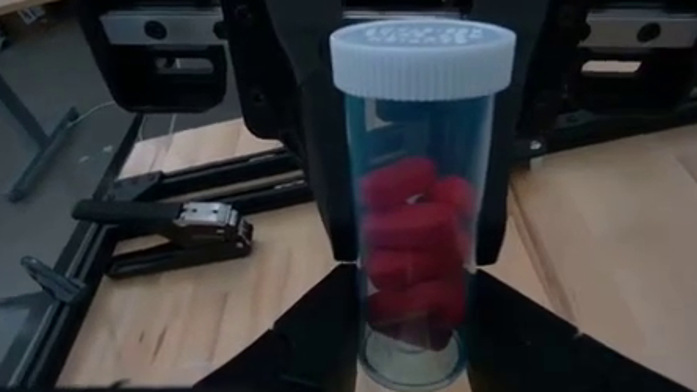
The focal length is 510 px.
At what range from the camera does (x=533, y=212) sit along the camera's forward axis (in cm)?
41.1

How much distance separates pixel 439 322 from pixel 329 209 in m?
0.029

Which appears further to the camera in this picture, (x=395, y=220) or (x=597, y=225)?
(x=597, y=225)

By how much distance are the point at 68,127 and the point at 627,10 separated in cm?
309.8

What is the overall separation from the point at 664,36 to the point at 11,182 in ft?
9.545

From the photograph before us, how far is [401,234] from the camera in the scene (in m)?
0.082

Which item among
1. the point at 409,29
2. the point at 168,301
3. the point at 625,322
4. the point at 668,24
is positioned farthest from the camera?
the point at 168,301

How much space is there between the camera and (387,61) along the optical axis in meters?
0.070

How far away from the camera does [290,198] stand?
488 millimetres

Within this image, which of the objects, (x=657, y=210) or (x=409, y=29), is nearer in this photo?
(x=409, y=29)

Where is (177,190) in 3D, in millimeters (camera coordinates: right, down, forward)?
(-177, -6, 536)

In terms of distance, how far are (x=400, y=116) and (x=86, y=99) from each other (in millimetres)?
3346

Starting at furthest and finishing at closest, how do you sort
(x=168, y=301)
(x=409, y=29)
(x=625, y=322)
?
(x=168, y=301) → (x=625, y=322) → (x=409, y=29)

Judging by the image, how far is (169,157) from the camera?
1.990ft

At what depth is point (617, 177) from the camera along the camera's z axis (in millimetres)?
415

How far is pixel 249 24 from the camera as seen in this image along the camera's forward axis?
125 millimetres

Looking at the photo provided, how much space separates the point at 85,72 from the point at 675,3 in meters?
3.713

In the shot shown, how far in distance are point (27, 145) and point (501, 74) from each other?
299.8cm

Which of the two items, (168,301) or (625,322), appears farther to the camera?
(168,301)

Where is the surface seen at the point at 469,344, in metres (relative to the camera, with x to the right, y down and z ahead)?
(0.023, 0.028, 0.093)

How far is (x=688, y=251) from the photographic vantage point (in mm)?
347

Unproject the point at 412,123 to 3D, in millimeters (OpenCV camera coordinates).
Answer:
(9, -11, 74)

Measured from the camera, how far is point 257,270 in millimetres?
441
